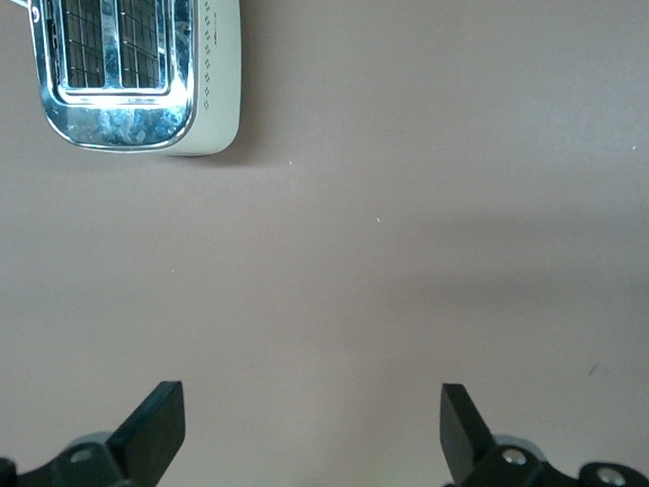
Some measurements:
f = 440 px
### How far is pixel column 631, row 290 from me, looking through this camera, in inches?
22.7

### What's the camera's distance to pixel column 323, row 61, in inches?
22.0

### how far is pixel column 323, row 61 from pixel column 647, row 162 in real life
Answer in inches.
17.3

